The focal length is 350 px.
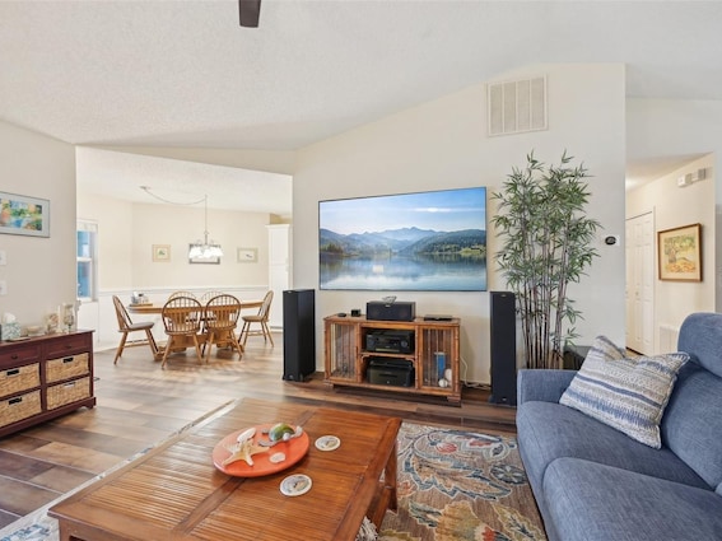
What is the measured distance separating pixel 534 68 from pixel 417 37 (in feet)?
4.67

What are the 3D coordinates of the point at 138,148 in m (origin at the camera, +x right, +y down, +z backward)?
(-2.36, -1.29, -3.71)

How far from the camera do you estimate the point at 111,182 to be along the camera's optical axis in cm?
479

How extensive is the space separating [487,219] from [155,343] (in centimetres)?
513

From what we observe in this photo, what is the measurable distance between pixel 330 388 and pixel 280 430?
211 centimetres

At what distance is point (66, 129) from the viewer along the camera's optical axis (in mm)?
3066

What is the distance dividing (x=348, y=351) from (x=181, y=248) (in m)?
4.51

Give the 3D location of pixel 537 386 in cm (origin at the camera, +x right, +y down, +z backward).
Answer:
(105, 69, -211)

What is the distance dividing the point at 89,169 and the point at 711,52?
6.24 m

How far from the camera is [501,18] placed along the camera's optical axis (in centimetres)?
255

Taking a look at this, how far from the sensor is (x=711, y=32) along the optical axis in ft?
8.66

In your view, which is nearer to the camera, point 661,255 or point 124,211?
point 661,255

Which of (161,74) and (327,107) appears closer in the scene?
(161,74)

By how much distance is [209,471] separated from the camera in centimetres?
136

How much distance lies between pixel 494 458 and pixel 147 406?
9.50ft

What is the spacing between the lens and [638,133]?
148 inches

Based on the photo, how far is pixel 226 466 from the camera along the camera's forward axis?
1.34 metres

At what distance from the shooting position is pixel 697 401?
153cm

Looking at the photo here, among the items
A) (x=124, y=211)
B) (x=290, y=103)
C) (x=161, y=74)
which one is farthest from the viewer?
(x=124, y=211)

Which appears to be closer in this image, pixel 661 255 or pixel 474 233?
pixel 474 233

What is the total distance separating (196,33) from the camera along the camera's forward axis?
86.8 inches

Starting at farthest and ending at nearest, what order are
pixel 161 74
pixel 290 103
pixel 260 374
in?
pixel 260 374 → pixel 290 103 → pixel 161 74

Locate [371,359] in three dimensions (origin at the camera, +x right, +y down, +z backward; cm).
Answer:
(10, 90, -358)
